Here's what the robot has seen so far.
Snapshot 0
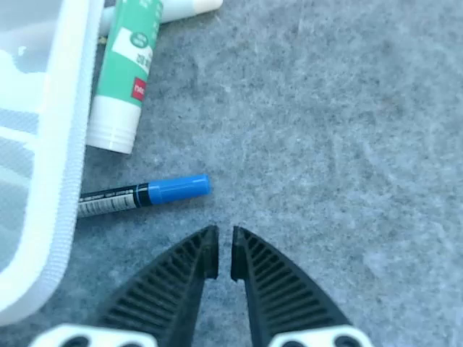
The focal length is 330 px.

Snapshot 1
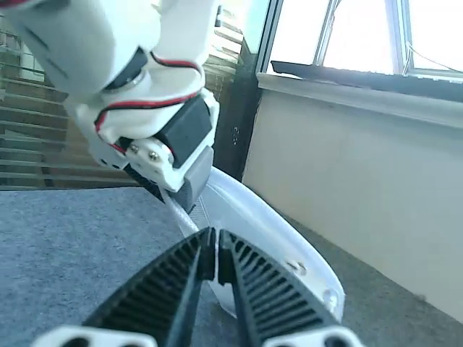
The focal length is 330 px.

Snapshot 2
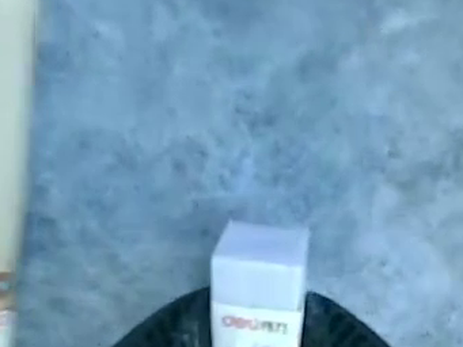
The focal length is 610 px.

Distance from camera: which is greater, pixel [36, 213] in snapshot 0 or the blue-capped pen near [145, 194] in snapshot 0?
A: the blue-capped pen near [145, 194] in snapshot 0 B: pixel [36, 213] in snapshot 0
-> A
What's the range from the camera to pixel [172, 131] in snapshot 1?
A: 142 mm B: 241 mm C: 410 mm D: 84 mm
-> A
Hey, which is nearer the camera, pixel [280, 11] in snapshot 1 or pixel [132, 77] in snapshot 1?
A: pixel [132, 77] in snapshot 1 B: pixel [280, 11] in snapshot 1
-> A
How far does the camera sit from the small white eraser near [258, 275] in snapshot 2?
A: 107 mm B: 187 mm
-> A
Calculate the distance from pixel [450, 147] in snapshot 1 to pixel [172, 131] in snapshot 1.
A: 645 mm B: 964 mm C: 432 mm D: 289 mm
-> C
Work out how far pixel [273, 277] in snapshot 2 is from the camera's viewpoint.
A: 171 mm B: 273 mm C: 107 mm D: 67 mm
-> C
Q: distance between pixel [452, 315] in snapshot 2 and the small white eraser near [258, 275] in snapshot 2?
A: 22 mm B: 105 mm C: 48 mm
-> C
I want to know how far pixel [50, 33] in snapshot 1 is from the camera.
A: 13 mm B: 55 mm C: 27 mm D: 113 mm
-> D
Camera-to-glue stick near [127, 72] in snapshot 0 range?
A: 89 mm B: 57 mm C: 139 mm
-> C
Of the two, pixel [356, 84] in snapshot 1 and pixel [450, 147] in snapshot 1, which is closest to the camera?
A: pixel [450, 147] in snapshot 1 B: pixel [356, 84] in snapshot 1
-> A
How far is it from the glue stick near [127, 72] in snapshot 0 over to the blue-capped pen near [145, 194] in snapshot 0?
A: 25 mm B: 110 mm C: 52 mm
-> C
